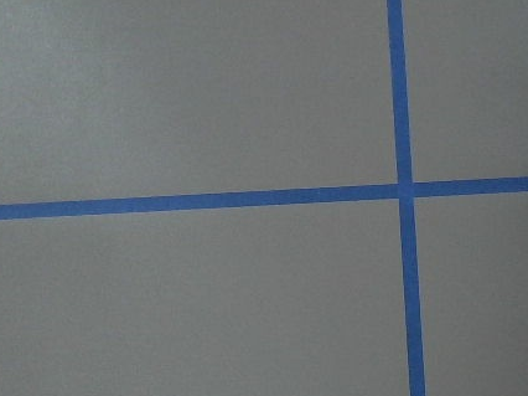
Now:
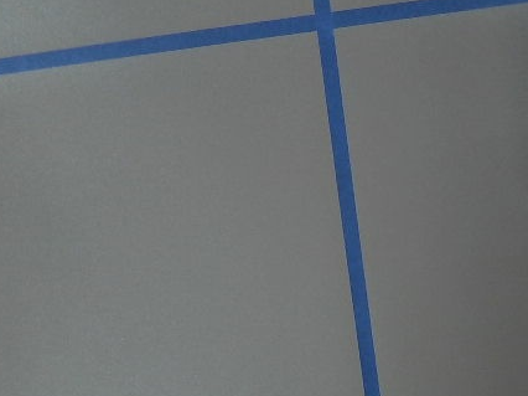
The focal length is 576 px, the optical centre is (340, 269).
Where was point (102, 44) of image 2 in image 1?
[200, 194]
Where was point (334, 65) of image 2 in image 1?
[412, 229]
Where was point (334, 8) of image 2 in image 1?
[415, 179]
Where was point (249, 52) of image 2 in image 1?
[335, 212]
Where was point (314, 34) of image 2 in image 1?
[395, 200]
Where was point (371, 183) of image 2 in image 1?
[440, 342]
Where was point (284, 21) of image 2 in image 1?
[369, 187]
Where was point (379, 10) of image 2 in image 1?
[458, 184]
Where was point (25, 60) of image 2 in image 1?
[128, 202]
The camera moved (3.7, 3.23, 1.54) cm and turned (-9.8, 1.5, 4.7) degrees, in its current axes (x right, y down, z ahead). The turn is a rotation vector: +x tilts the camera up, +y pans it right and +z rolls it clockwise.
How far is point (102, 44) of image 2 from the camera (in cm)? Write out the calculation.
In image 1: (200, 194)
Lens distortion: small
Corrected for the turn = (200, 194) rotated by (9.8, -1.5, -4.7) degrees = (168, 103)
Shift in x = 168 - 102 = 66 px
Pixels from centre = 168 - 340 = -172 px
Depth = (focal length * move right - pixels from centre * move ahead) / shift = (576 * 3.7 - (-172) * 1.54) / 66 = (2131.2 - (-264.88)) / 66 = 2396.08 / 66 = 36.3 cm
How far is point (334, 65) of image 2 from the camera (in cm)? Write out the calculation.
In image 1: (412, 229)
Lens distortion: small
Corrected for the turn = (412, 229) rotated by (9.8, -1.5, -4.7) degrees = (391, 123)
Shift in y = 123 - 65 = 58 px
Pixels from centre = 123 - 269 = -146 px
Depth = (focal length * move down - pixels from centre * move ahead) / shift = (576 * 3.23 - (-146) * 1.54) / 58 = (1860.48 - (-224.84)) / 58 = 2085.32 / 58 = 36.0 cm
